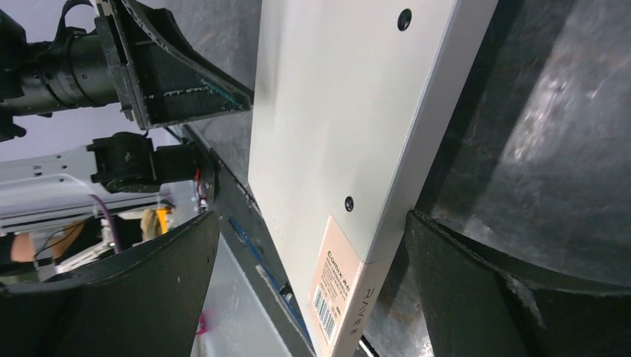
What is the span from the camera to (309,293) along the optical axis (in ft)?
0.711

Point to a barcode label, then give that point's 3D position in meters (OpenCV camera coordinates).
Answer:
(336, 286), at (0.013, 0.061, 0.183)

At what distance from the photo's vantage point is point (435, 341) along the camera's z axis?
111 millimetres

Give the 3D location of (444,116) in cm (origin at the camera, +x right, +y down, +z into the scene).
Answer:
(5.2, -2.5, 12.8)

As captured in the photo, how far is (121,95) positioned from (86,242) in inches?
49.17

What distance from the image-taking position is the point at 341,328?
0.588ft

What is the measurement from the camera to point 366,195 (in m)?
0.156

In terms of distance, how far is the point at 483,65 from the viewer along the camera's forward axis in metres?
0.138

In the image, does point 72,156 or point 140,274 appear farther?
point 72,156

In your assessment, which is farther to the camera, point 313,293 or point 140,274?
point 313,293

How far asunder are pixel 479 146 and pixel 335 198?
0.079 metres

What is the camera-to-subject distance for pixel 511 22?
12.7 centimetres

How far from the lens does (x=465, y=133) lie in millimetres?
149

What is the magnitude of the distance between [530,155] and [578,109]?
0.073 ft

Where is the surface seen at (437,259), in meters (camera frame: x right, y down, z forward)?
(0.042, 0.027, 0.108)

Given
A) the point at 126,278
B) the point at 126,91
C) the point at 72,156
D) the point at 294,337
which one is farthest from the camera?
the point at 72,156

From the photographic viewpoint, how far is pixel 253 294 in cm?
42.1

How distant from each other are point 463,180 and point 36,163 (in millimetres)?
518
